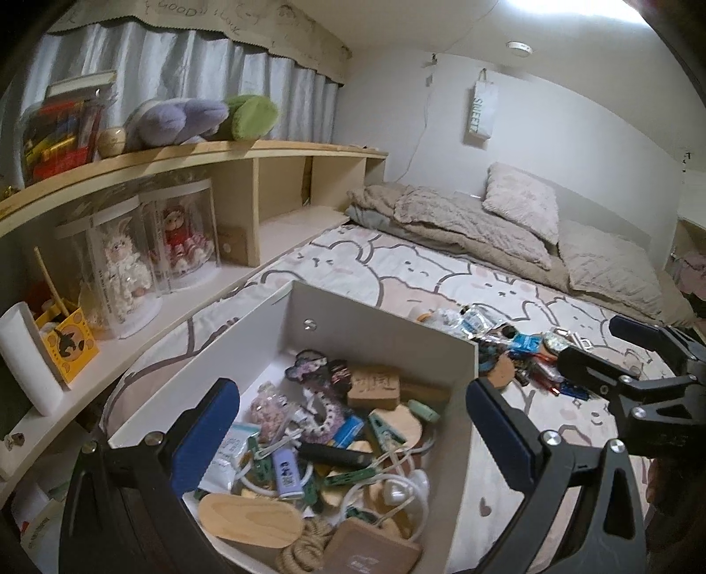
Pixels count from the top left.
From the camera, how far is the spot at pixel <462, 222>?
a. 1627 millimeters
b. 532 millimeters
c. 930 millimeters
c
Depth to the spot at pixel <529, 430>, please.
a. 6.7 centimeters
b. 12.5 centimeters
a
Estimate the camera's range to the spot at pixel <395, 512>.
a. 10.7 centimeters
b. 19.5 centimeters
b
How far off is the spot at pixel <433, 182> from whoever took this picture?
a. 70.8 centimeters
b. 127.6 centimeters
b
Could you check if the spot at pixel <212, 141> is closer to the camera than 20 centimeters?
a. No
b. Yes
a
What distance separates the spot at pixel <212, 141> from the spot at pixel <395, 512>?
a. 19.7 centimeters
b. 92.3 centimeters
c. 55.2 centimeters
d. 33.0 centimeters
c
